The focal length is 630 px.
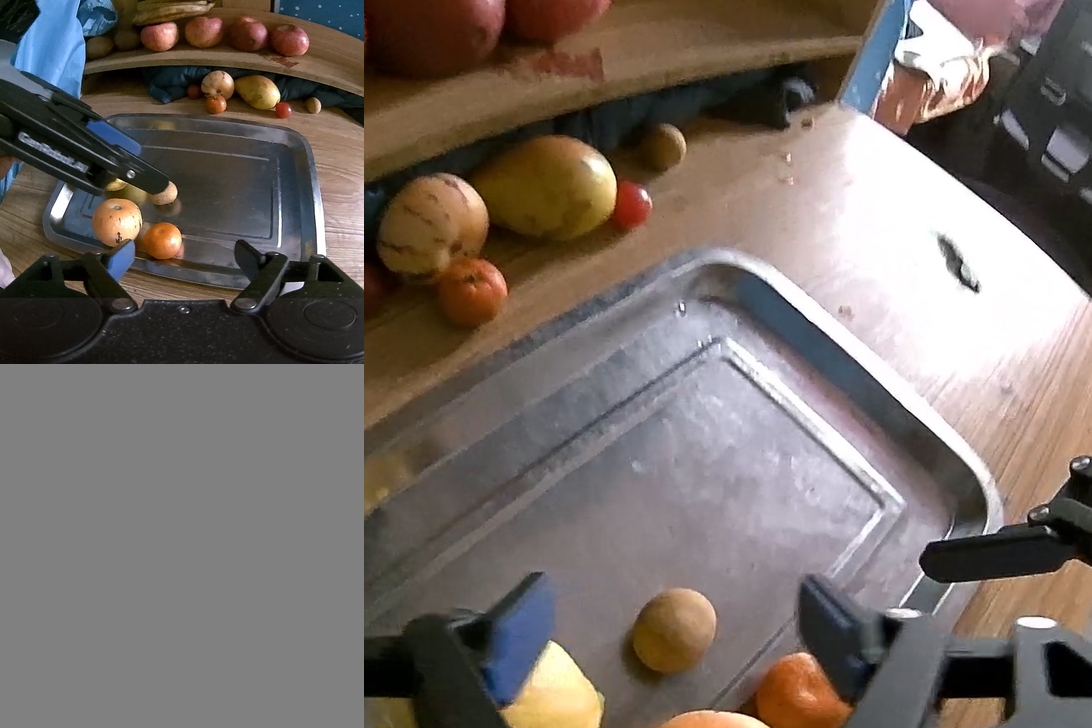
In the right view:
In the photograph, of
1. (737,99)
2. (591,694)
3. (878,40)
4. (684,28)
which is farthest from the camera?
(878,40)

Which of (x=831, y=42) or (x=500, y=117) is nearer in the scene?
(x=500, y=117)

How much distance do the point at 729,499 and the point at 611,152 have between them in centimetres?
22.9

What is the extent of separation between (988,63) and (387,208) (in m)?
2.105

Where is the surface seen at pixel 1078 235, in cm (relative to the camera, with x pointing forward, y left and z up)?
(151.5, -97.6, 37.9)

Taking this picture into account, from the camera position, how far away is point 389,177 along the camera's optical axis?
0.768 feet

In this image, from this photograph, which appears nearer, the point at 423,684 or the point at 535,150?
the point at 423,684

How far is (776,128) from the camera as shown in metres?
0.443

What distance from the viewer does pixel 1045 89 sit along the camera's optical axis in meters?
1.395

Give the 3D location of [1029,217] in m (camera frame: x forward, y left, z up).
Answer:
(1.635, -0.881, 0.445)

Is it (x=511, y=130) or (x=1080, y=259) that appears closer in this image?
(x=511, y=130)

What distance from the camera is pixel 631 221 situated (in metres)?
0.317

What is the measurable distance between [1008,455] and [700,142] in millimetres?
274

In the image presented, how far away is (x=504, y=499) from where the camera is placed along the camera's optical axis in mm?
214

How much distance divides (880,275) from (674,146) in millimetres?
146

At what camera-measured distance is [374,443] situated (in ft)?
0.644

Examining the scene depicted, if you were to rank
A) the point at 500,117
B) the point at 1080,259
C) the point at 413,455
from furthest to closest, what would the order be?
1. the point at 1080,259
2. the point at 500,117
3. the point at 413,455

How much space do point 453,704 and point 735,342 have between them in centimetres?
24.0

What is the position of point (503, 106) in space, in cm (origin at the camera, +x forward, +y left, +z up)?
(25.7, 10.0, 12.1)

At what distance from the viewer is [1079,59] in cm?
132.1

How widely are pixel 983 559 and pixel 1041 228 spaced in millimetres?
1702

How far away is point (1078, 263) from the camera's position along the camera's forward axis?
160.9 centimetres

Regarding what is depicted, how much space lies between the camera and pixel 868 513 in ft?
0.859
